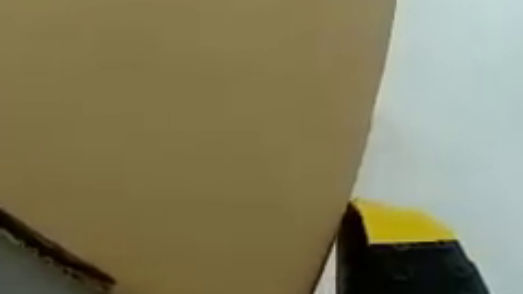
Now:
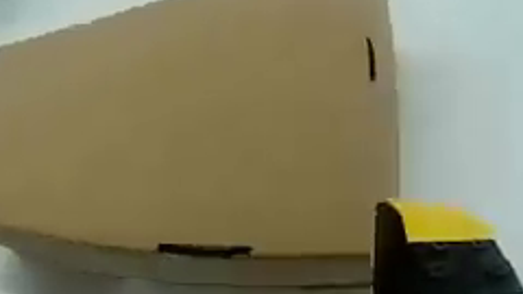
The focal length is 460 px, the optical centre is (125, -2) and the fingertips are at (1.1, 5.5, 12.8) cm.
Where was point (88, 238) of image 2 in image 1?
out of view
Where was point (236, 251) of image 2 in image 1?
[81, 270]
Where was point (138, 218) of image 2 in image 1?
out of view
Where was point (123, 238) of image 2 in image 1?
out of view
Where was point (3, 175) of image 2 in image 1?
out of view
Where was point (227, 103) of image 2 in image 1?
[173, 38]
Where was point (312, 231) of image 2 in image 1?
[195, 289]
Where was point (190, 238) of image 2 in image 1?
[23, 211]
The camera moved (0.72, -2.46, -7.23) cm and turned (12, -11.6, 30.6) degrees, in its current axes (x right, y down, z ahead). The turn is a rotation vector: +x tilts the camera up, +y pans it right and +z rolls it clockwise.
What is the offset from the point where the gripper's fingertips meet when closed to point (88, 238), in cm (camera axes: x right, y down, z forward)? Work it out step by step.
In image 1: out of view, so can't triangulate
Estimated depth ≈ 18.6 cm
Right of the camera ≈ -1.7 cm
Down from the camera ≈ 10.8 cm
Offset = (right, down, depth) - fingertips = (-1.7, 10.8, 18.6) - (1.1, 5.5, 12.8) = (-2.8, 5.3, 5.8) cm
Between the fingers? no
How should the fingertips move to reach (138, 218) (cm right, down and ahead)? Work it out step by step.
In image 1: out of view, so can't triangulate
Estimated depth ≈ 17.9 cm
Right of the camera ≈ 0.5 cm
Down from the camera ≈ 9.4 cm
Offset = (right, down, depth) - fingertips = (0.5, 9.4, 17.9) - (1.1, 5.5, 12.8) = (-0.6, 3.9, 5.1) cm
Between the fingers? no
